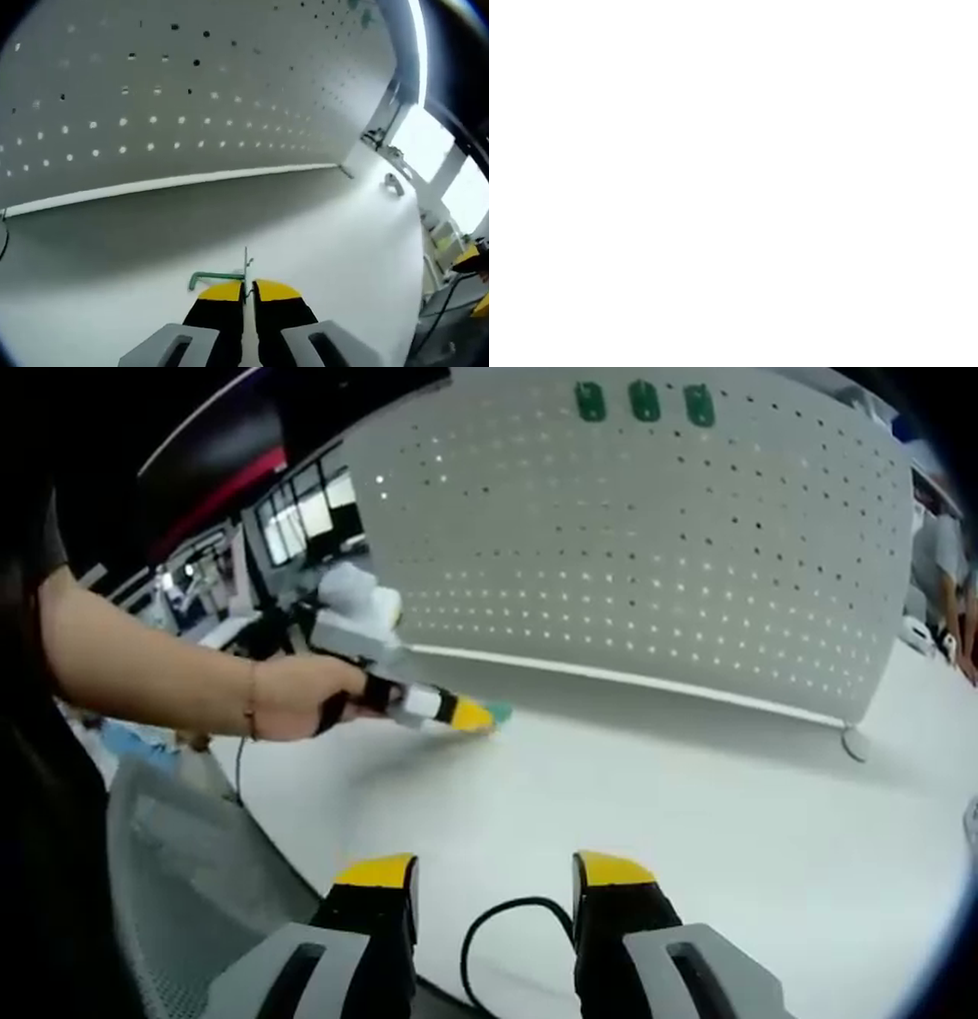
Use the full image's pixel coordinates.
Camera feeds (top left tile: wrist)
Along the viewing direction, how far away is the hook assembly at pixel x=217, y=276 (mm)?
about 128 millimetres
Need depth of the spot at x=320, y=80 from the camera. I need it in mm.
about 201 millimetres
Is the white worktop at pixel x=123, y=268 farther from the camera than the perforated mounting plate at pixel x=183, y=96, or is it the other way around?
the perforated mounting plate
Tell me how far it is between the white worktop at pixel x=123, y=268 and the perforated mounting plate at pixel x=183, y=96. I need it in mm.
about 143 millimetres
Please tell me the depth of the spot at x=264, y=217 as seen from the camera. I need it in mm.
about 201 millimetres
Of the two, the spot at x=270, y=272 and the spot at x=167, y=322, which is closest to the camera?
the spot at x=167, y=322
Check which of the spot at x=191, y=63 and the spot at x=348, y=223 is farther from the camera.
the spot at x=348, y=223
